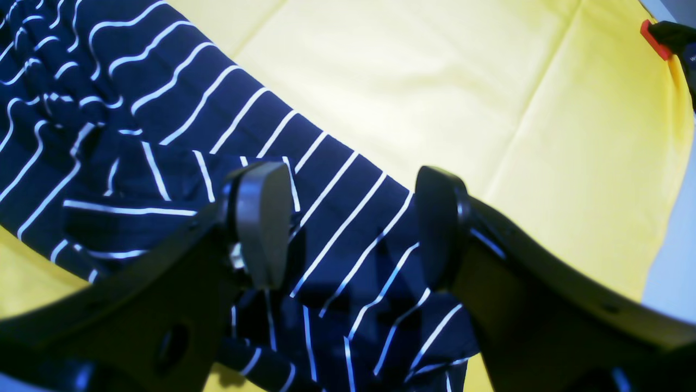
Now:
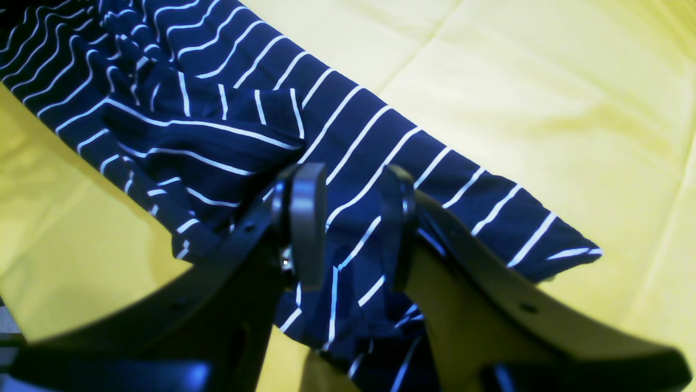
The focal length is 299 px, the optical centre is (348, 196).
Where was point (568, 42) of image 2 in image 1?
out of view
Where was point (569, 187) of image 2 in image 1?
[430, 137]
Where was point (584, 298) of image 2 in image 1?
hidden
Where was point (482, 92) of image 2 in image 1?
[359, 44]
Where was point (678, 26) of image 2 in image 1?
out of view
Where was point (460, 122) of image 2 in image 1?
[337, 73]
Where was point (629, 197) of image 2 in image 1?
[477, 146]
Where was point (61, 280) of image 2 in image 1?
out of view
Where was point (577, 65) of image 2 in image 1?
[447, 21]
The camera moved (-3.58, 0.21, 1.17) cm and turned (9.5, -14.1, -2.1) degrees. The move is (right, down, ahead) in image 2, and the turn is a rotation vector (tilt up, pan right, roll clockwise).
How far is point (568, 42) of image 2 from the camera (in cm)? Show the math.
Match in image 1: out of view, so can't triangulate
Depth ≈ 27.6 cm
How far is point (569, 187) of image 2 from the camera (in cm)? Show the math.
Match in image 1: (430, 137)
Lens distortion: small
Without the rotation = (430, 137) rotated by (-9.5, 14.1, 2.1) degrees = (516, 189)
Shift in x = 516 − 569 = -53 px
Pixels from centre = 516 − 348 = 168 px
Depth = (focal length × move right − pixels from centre × move ahead) ÷ shift = (299 × (-3.58) − 168 × 1.17) ÷ (-53) = (-1070.42 − 196.56) ÷ (-53) = -1266.98 ÷ (-53) = 23.9 cm
